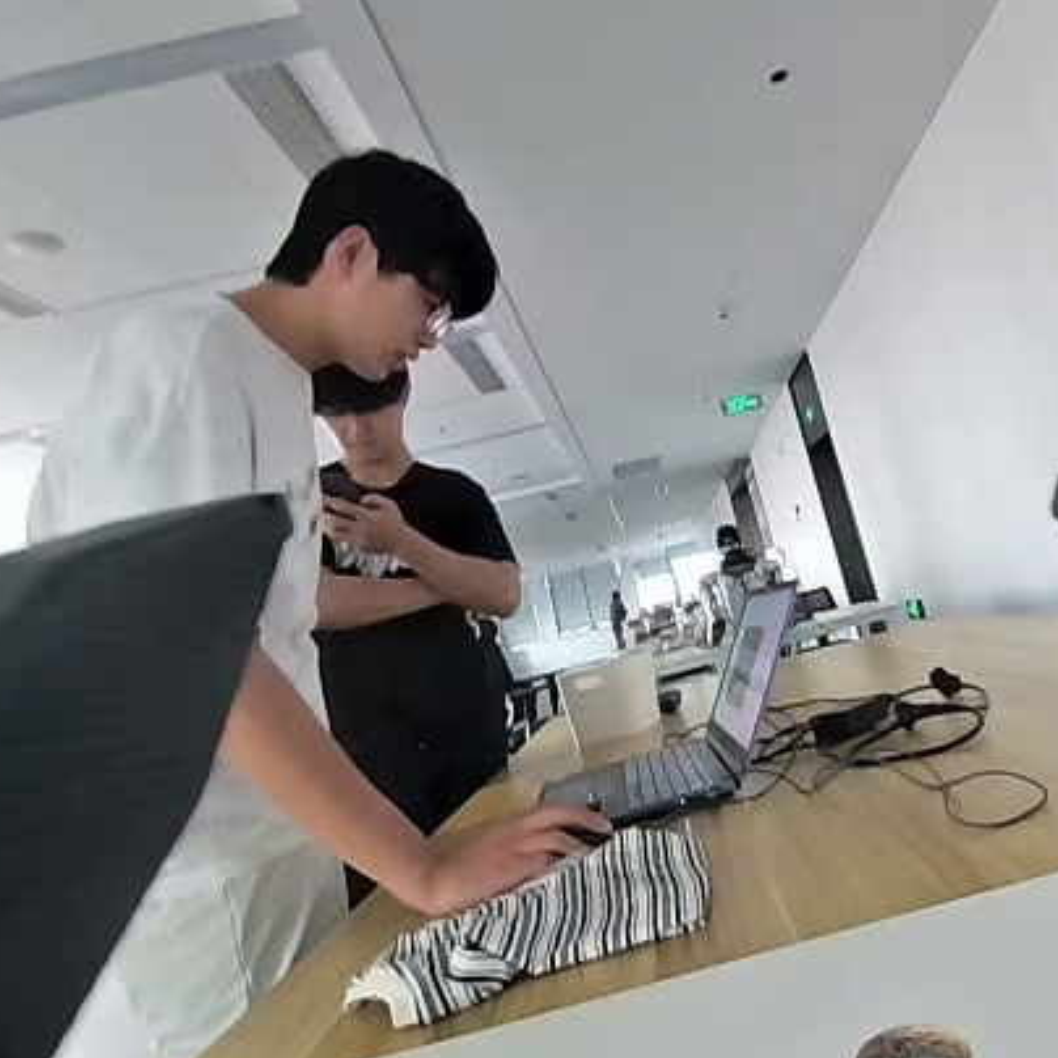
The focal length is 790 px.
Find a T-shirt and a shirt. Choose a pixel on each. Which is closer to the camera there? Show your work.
T-shirt: at (195, 409), depth: about 70.1 cm
Shirt: at (635, 889), depth: about 59.5 cm
Depths: 59.5 < 70.1
Closer to the camera: shirt
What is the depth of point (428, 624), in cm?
118.9
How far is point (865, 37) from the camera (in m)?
2.123
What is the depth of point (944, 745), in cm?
78.9
